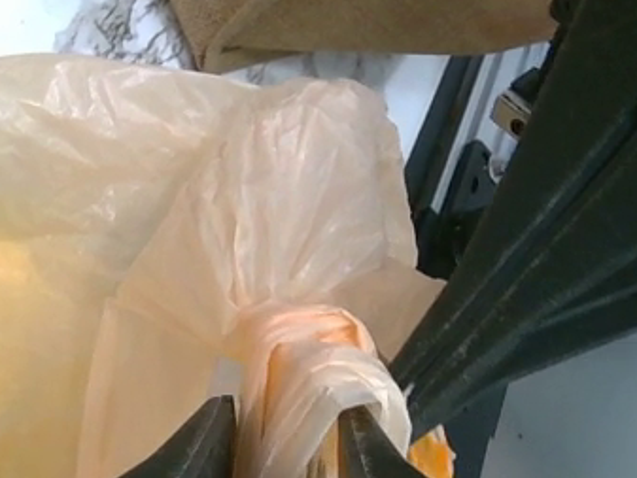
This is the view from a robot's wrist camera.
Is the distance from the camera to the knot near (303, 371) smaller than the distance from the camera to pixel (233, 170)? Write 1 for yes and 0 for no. 1
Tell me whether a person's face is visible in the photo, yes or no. No, no face is visible.
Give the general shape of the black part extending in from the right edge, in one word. Elongated
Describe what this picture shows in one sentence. A close-up of a thin, pale peach plastic bag, bunched and twisted near black gripper parts, with a marbled white surface and brown fabric behind it.
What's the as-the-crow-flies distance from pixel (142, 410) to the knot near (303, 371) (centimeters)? 8.1
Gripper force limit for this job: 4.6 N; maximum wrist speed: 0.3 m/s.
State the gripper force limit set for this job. 4.6 N
